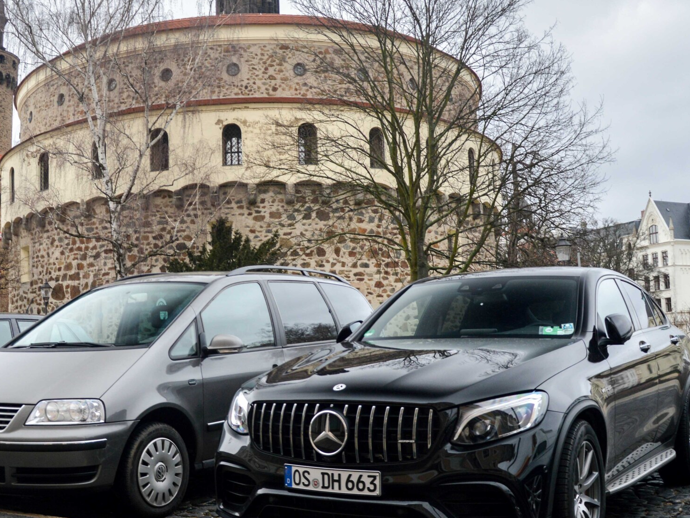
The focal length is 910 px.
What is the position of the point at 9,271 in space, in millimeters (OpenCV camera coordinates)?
(-14764, 546, 38845)

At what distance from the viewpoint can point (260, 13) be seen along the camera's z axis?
144 feet

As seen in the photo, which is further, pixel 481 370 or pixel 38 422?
pixel 38 422

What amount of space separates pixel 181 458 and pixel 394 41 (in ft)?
60.3

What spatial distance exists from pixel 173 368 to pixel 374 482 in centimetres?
245

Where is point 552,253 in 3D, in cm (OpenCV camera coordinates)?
(552, -14, 2471)

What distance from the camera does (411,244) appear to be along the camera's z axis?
23.1 meters

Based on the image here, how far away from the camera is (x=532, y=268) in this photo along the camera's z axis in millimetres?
6461

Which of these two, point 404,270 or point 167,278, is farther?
point 404,270

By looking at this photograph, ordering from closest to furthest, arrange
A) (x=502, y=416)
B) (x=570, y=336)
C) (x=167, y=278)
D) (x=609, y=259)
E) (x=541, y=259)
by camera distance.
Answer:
(x=502, y=416), (x=570, y=336), (x=167, y=278), (x=541, y=259), (x=609, y=259)

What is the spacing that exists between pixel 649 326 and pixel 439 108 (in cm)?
1716

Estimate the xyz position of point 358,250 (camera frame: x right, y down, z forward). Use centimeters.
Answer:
(44, -29, 3136)

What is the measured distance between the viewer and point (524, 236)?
22.9 meters

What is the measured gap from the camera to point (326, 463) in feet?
15.1

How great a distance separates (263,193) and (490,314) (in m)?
25.8

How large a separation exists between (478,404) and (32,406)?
312 cm

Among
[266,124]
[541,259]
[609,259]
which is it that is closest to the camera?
[541,259]

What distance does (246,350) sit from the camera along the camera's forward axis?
7.23 meters

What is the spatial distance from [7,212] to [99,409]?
34.3m

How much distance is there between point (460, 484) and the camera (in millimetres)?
4350

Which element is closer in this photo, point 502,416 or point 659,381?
point 502,416

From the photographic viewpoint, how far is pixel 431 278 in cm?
664

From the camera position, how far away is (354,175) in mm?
26737
